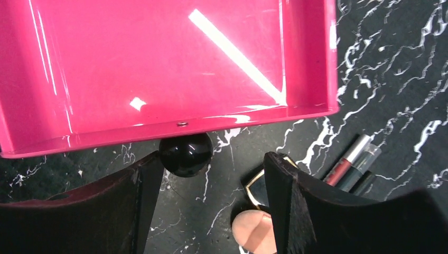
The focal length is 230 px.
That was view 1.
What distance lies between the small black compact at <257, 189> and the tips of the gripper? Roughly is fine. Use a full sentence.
The small black compact at <257, 189> sits 14 cm from the gripper's fingertips.
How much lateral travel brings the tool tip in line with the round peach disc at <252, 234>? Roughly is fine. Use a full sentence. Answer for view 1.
The lateral shift required before the jaws line up with the round peach disc at <252, 234> is 4 cm to the right.
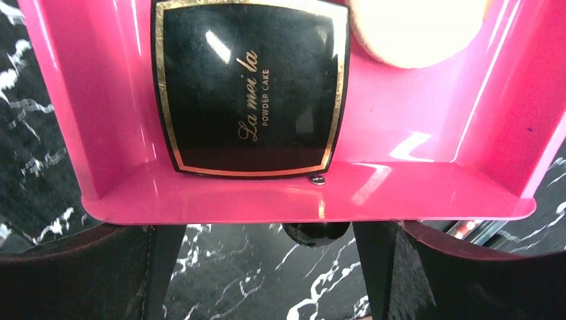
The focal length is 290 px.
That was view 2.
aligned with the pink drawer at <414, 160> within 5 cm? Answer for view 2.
no
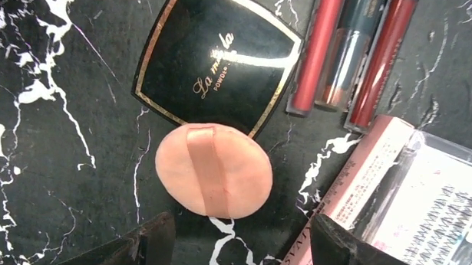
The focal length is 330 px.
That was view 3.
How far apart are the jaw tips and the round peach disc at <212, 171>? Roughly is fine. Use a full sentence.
Right now, the round peach disc at <212, 171> is 3 cm from the gripper tips.
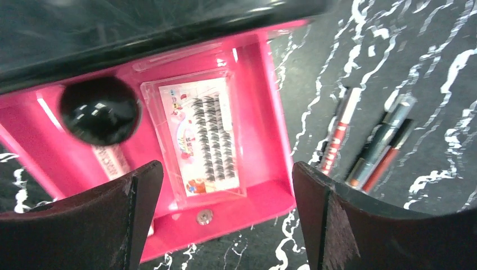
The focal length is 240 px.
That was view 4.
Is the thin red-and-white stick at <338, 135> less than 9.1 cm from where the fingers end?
no
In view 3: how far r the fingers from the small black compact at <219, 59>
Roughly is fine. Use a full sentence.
Measured at the fingertips, my distance to the small black compact at <219, 59> is 7 cm.
